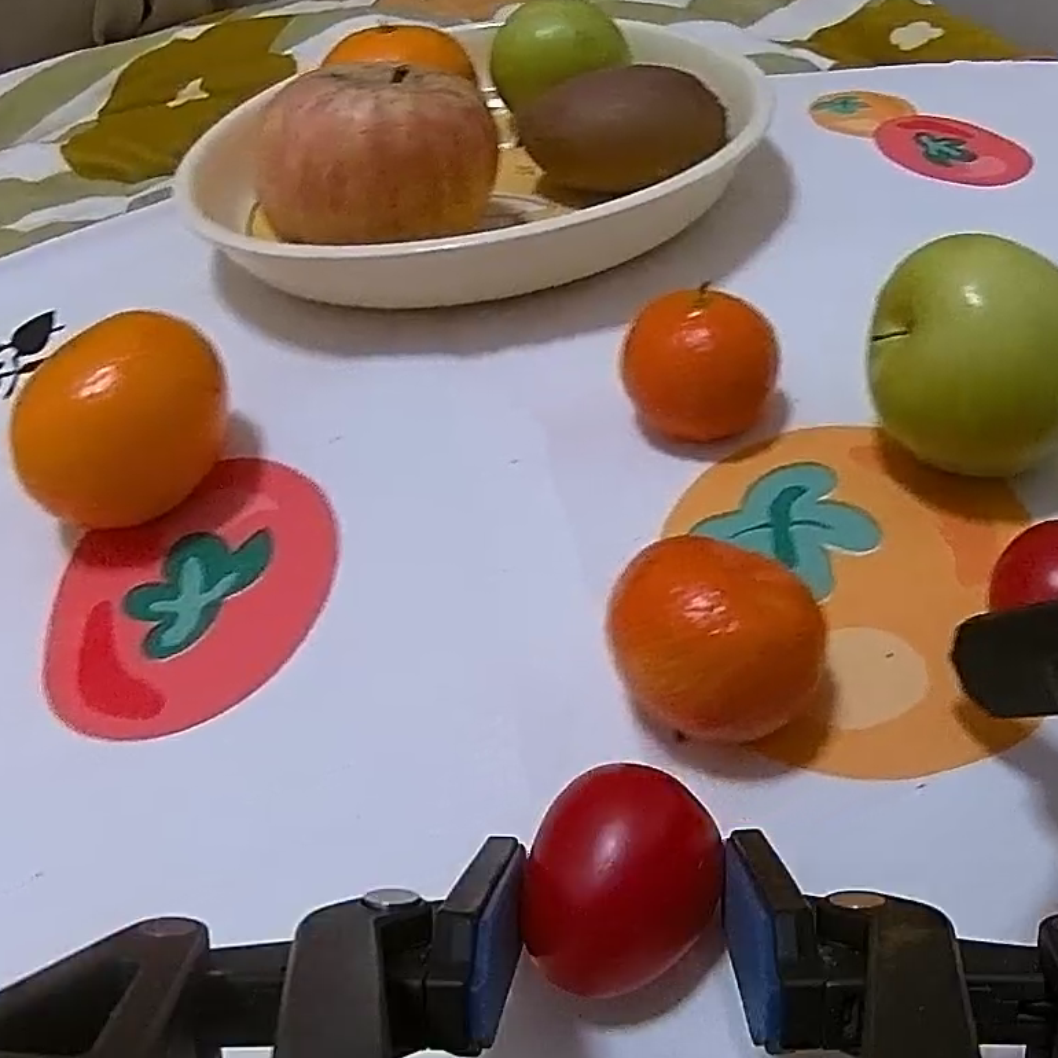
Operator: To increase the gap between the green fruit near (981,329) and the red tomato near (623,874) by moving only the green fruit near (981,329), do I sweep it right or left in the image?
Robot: Right.
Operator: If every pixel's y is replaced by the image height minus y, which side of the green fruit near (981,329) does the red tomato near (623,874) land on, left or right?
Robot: Left.
